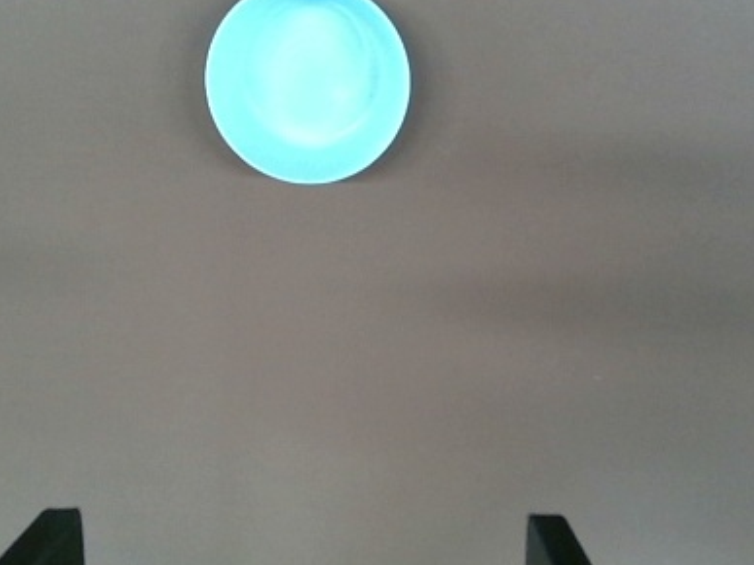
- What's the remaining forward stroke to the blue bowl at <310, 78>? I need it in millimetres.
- The blue bowl at <310, 78>: 330 mm.
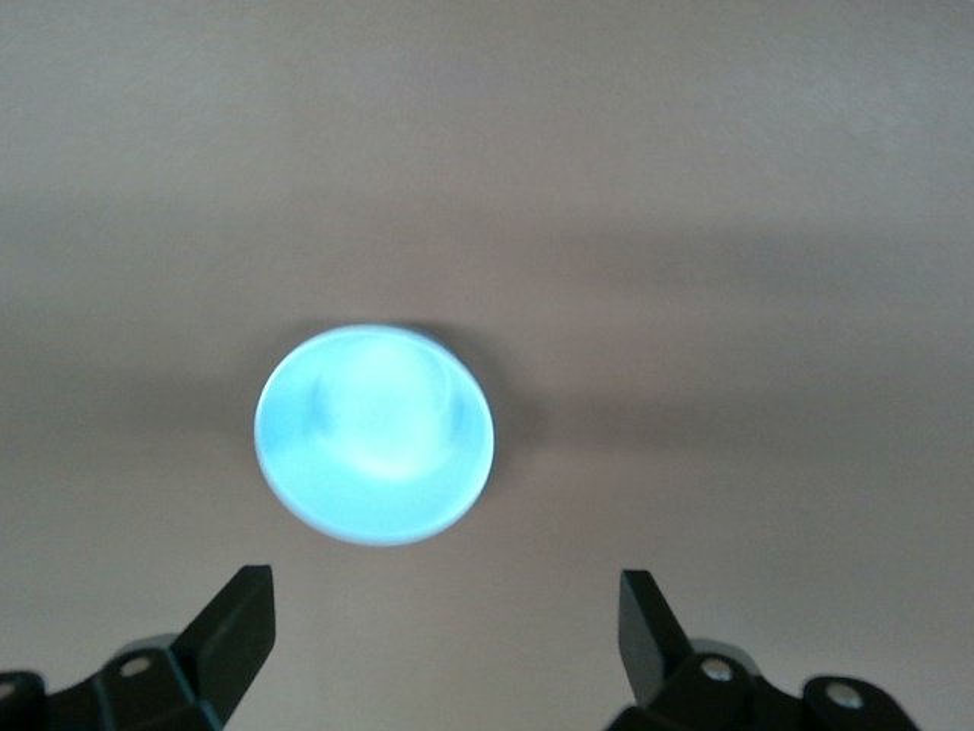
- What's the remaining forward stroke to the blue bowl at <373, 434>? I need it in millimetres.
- The blue bowl at <373, 434>: 176 mm.
